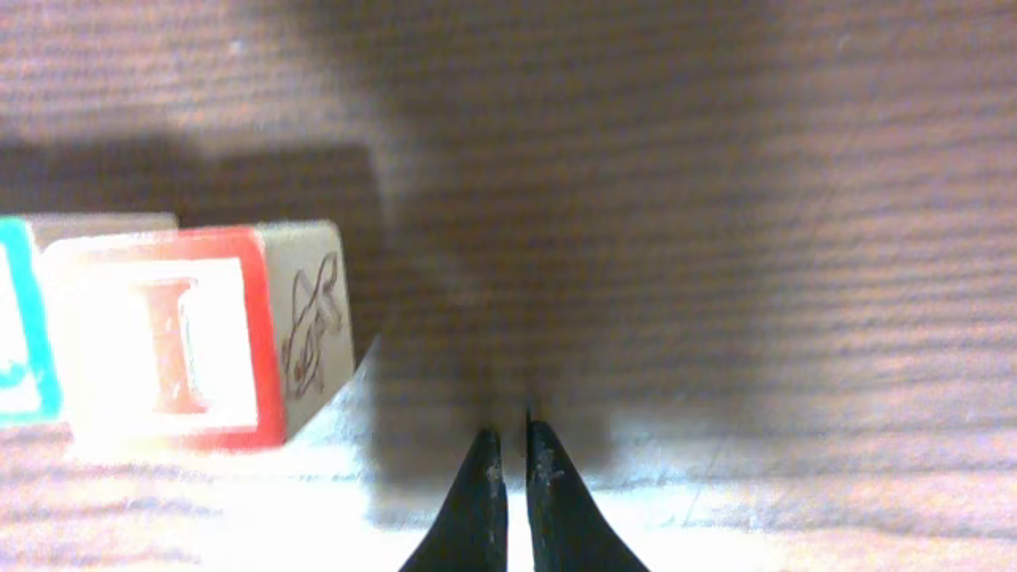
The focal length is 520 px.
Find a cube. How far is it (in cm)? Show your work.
Pixel: (202, 326)
Endpoints: (192, 229), (211, 446)
Apparent size = √((211 − 192)² + (446 − 229)²) = 218 px
True size ≈ 2.9 cm
Distance = focal length × true size ÷ apparent size = 520 × 2.9 ÷ 218 = 6.9 cm
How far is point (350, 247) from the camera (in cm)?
9.6
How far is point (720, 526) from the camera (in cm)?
10.1
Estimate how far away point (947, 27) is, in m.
0.09
